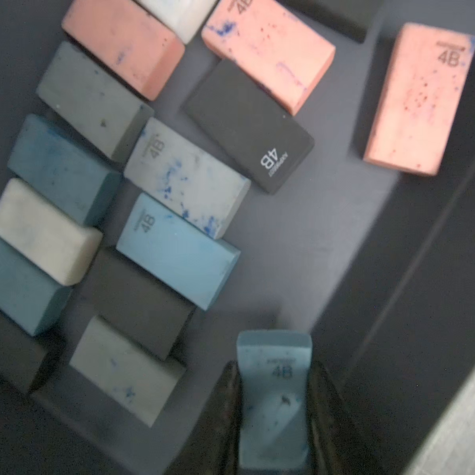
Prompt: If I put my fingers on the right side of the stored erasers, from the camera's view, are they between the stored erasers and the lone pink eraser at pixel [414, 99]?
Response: yes

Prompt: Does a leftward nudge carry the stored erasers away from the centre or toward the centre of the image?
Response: away from the centre

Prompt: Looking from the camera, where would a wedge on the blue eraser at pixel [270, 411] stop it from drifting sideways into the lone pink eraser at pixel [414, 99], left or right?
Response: right

